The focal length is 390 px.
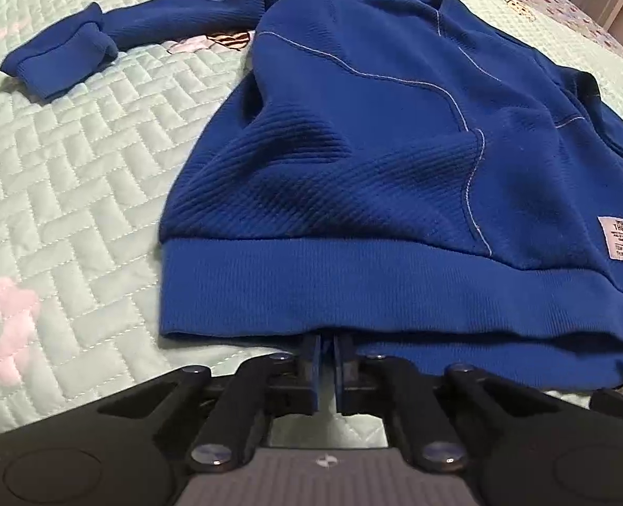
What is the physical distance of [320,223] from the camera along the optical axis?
0.18 meters

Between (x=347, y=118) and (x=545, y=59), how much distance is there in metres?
0.37

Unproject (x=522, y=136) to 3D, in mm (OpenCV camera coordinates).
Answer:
(157, -86, 252)

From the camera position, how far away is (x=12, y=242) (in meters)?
0.16

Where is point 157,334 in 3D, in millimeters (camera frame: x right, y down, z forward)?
(-64, 34, 152)

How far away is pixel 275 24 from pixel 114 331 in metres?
0.26

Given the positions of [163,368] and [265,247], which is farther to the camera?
[265,247]

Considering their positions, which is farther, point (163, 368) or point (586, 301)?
point (586, 301)

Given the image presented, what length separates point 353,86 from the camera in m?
0.26

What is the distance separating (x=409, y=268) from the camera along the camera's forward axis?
0.588 feet

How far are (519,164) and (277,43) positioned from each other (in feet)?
0.63

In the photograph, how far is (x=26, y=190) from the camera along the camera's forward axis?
0.17 m

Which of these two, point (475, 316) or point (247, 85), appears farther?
point (247, 85)

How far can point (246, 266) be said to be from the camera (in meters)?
0.17

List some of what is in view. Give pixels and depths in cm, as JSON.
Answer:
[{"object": "blue sweatshirt", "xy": [385, 124], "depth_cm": 24.0}, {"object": "pale green quilted bedspread", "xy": [43, 177], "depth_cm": 18.3}]

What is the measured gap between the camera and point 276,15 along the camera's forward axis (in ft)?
0.94

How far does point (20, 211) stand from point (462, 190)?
0.830 ft

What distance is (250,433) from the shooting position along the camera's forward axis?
2.63 inches
